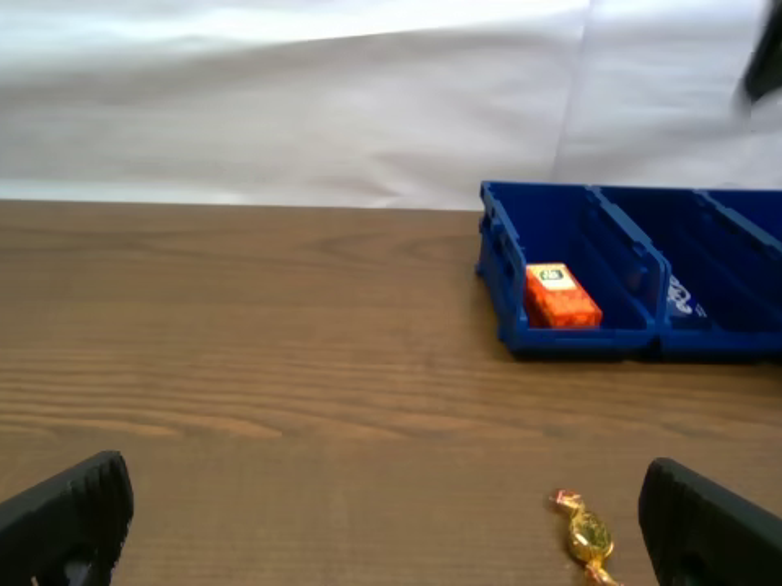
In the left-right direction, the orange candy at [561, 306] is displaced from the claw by 4 inches to the right.
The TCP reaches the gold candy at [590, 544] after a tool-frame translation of 4 inches to the right, 6 inches down and 4 inches forward.
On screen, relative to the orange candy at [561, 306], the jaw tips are lower.
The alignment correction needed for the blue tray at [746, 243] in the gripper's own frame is 10 inches to the right and 3 inches down.
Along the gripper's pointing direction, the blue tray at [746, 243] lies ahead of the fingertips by 13 inches.
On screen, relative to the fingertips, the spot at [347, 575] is lower.
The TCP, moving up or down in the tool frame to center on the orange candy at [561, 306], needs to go 4 inches down.
